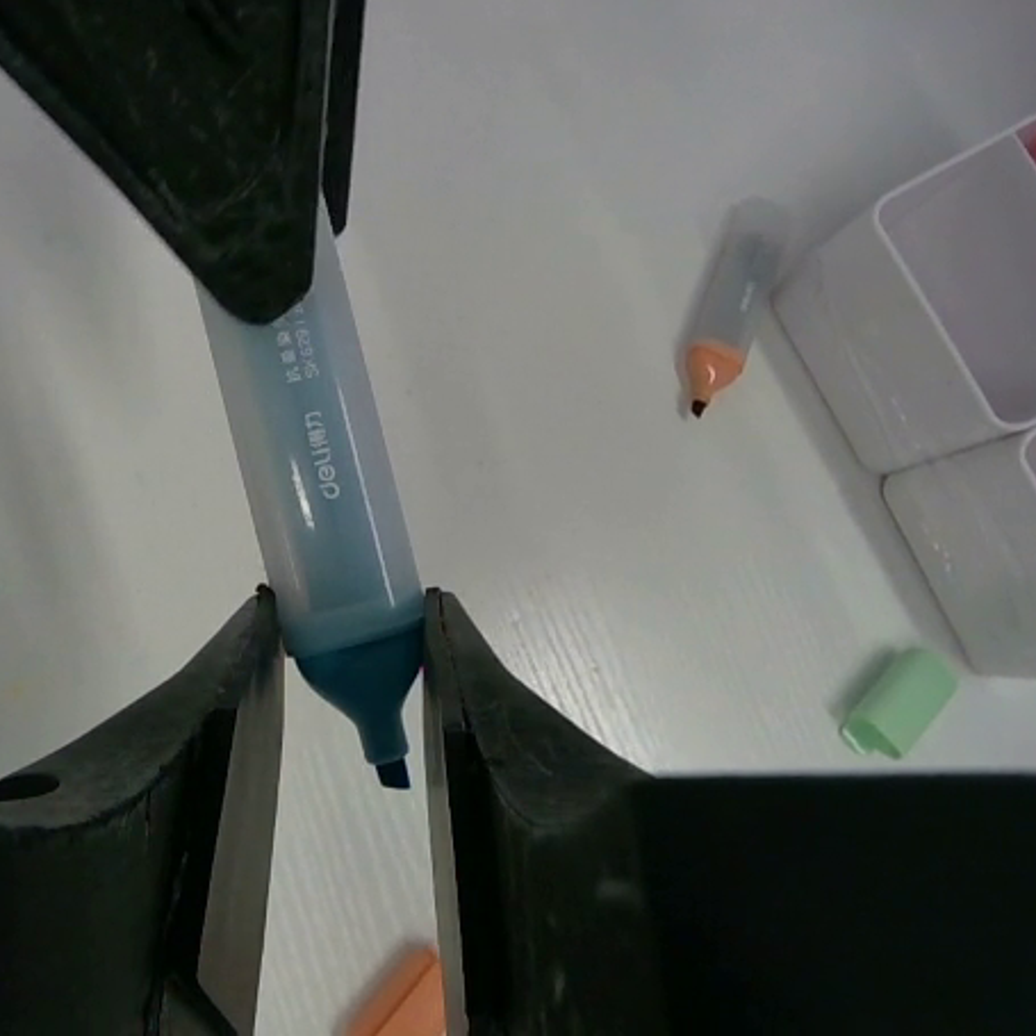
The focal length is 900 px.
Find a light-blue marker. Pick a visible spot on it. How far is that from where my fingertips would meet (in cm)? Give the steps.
Where the fingertips would meet: pixel (355, 612), depth ≈ 14.9 cm
Light-blue marker: pixel (310, 433), depth ≈ 13.8 cm
Ahead = object depth - fingertip depth = 13.8 - 14.9 = -1.1 cm
Right of the fingertips ≈ -0.6 cm
Down from the fingertips ≈ -2.9 cm
Total distance = √(ahead² + right² + down²) = √((-1.1)² + (-0.6)² + (-2.9)²) = 3.2 cm
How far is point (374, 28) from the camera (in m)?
0.379
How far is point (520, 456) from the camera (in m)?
0.349
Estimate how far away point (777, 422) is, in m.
0.369
